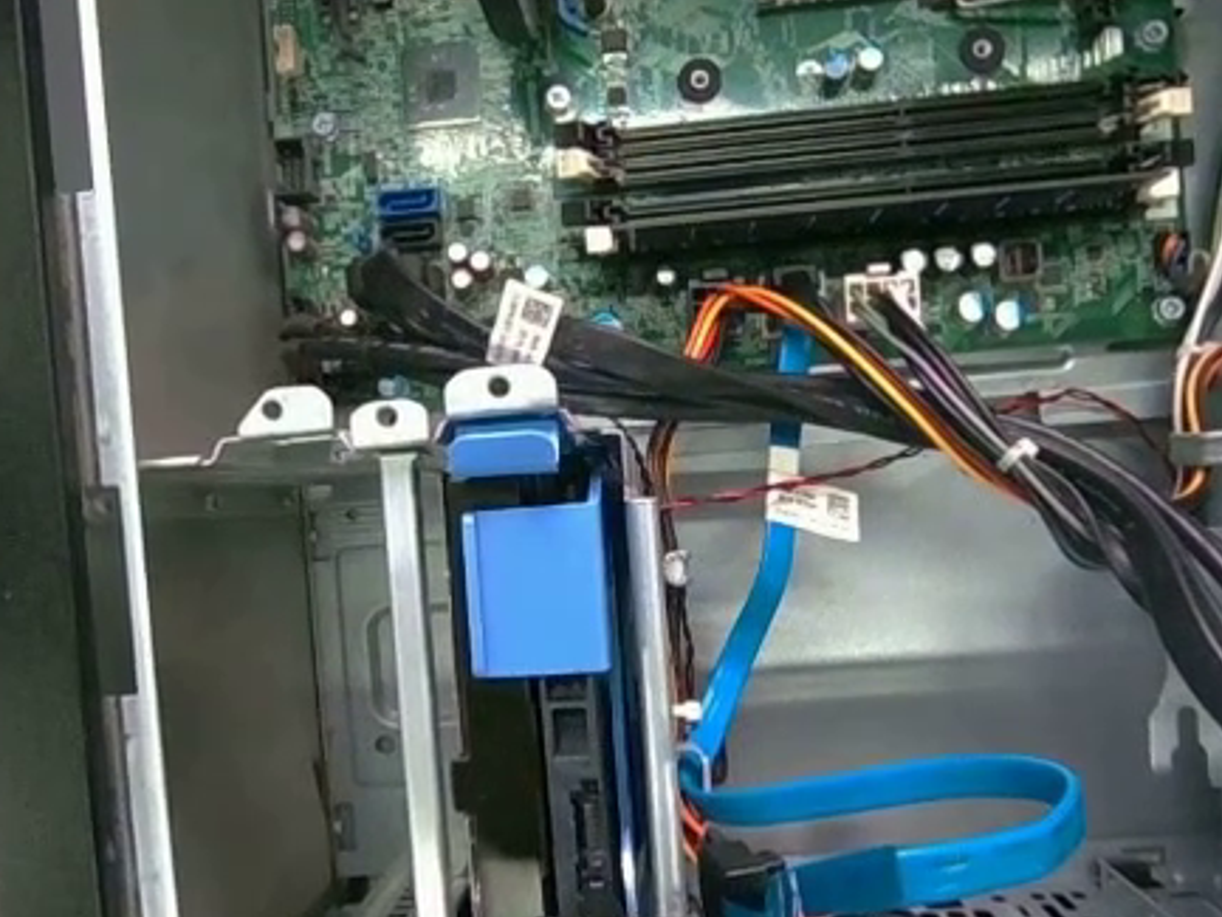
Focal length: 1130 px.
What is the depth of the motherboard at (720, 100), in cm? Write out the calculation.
True size ≈ 23.9 cm
Endpoints: (275, 100), (1181, 100)
Size in the image = 1181 - 275 = 906 px
Distance from the camera = focal length × true size / size in the image = 1130 × 23.9 / 906 = 29.8 cm
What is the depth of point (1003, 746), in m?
0.322
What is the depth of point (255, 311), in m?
0.286
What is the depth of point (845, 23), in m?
0.301
